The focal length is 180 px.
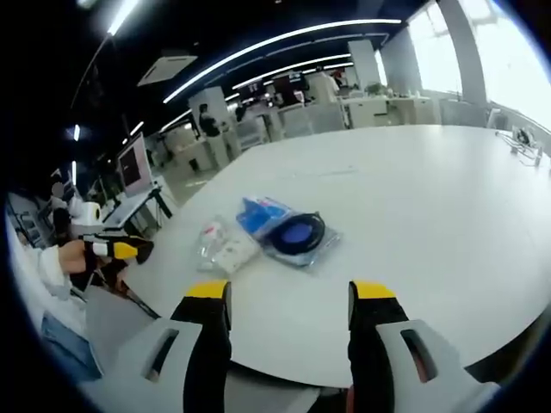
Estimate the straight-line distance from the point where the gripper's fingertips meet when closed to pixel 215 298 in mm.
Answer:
68

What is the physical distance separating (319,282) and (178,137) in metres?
5.451

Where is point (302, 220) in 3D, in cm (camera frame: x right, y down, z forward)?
(3.7, 4.4, 40.6)

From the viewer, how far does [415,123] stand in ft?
8.107

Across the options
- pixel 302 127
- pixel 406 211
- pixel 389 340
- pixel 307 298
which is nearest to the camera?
pixel 389 340

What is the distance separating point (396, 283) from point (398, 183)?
0.310m

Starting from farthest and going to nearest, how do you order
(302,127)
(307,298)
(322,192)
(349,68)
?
(349,68) > (302,127) > (322,192) > (307,298)

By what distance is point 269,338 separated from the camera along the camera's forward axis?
21.2cm

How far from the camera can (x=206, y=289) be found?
0.086 meters

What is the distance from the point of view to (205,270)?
0.368m

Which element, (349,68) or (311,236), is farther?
(349,68)

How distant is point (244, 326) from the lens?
9.33 inches

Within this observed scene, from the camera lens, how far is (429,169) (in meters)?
0.444

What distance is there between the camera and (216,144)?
11.699 feet

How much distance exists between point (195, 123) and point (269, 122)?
8.013 ft

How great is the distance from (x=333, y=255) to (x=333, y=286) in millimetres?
68

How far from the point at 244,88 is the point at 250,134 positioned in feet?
3.873

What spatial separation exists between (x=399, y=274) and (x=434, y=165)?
1.471 feet

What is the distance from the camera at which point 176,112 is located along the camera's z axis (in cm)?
412.1

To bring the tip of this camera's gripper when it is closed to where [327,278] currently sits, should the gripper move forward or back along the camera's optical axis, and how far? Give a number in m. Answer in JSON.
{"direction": "forward", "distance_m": 0.154}

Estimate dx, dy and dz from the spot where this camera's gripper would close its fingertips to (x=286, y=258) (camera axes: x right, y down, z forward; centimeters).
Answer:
(-1.1, 5.3, 20.4)

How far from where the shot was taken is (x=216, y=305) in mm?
73

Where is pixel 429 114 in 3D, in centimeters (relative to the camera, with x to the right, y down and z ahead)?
(259.9, -156.5, 225.9)

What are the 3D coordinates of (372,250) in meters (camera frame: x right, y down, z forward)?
(0.158, 0.091, 0.298)

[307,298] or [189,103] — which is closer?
[307,298]

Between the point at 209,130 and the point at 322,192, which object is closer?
the point at 322,192

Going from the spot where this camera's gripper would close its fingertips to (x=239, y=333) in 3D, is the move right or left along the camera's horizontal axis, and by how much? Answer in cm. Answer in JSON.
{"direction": "left", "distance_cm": 8.5}
